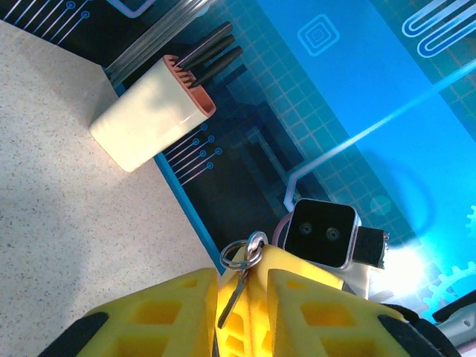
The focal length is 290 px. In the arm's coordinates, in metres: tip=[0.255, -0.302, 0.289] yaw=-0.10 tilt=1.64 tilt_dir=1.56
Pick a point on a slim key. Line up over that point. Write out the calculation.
Slim key: at (234, 297)
Spot straight below the gripper: below the image
Offset right in the image ≈ 0.006 m
Offset up in the image ≈ 0.004 m
Image right, in the arm's axes = (cos(yaw), sin(yaw)) = (cos(-0.10), sin(-0.10)) = (0.995, -0.100)
Image up, in the arm's axes = (-sin(yaw), cos(yaw)) = (0.100, 0.995)
Move = offset right × image right + offset up × image up = 0.006 × (0.995, -0.100) + 0.004 × (0.100, 0.995) = (0.006, 0.003) m
Target = tip + move = (0.255, -0.302) + (0.006, 0.003) = (0.261, -0.299) m
Length of the move = √(0.006² + 0.003²) = 0.007 m
Already lined up (within 0.02 m)? 0.007 < 0.02, so yes
